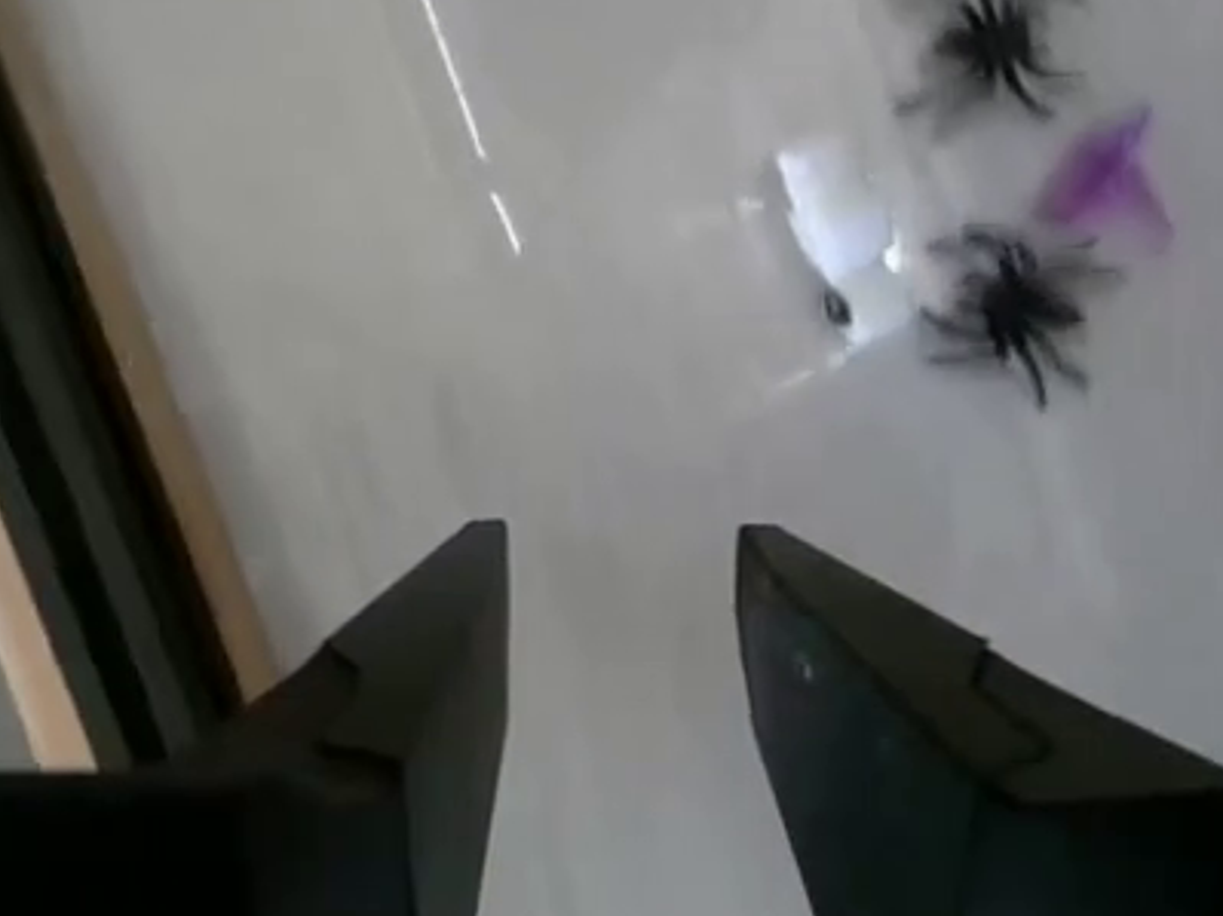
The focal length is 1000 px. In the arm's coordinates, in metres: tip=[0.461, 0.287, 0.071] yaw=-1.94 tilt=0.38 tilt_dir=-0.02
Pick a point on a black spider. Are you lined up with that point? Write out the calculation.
Black spider: at (988, 47)
Spot straight below the gripper: (646, 503)
Offset right in the image: about 0.058 m
Offset up in the image: about 0.078 m
Image right, in the arm's axes = (cos(yaw), sin(yaw)) = (cos(-1.94), sin(-1.94)) = (-0.361, -0.933)
Image up, in the arm's axes = (-sin(yaw), cos(yaw)) = (0.933, -0.361)
Move = offset right * image right + offset up * image up = 0.058 * (-0.361, -0.933) + 0.078 * (0.933, -0.361) = (0.052, -0.082) m
Target = tip + move = (0.461, 0.287) + (0.052, -0.082) = (0.513, 0.205) m
Distance to move = sqrt(0.052^2 + (-0.082)^2) = 0.097 m
Lined up (within 0.02 m)? 0.097 >= 0.02, so no
